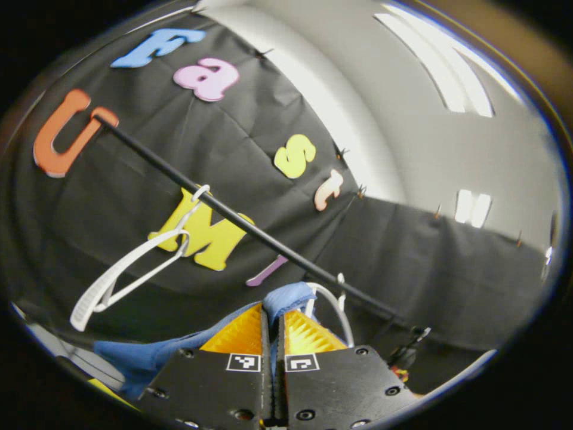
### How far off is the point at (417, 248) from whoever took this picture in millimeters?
approximately 732mm

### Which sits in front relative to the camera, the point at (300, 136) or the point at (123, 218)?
the point at (123, 218)

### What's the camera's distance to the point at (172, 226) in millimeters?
approximately 548mm

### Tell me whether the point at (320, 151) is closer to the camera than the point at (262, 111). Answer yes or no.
no

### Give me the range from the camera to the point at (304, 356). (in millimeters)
approximately 64mm

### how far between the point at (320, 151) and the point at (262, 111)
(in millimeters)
approximately 385mm

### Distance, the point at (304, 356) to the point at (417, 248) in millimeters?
approximately 909mm

